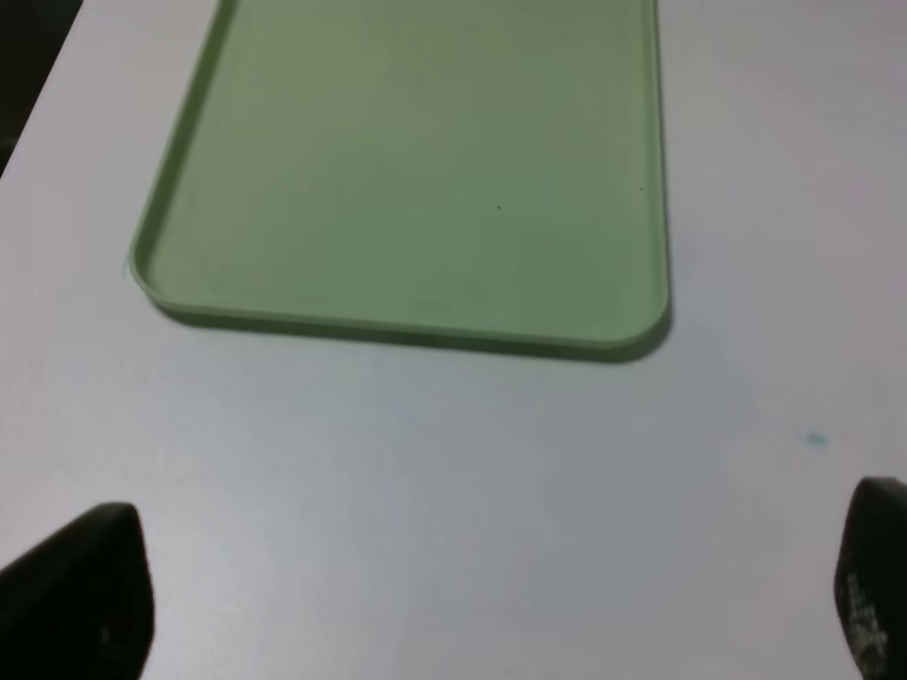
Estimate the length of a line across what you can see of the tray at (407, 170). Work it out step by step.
Real size ≈ 27.4 cm
Edges: (158, 179), (662, 179)
Size in the image = 662 - 158 = 504 px
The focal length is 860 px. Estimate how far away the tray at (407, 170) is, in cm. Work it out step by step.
Distance = focal length * real size / size in the image = 860 * 27.4 / 504 = 46.8 cm
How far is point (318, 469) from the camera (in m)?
0.387
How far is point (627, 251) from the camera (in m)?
0.453
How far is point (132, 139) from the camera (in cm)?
49.2
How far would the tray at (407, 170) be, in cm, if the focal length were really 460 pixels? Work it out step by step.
Distance = focal length * real size / size in the image = 460 * 27.4 / 504 = 25.0 cm
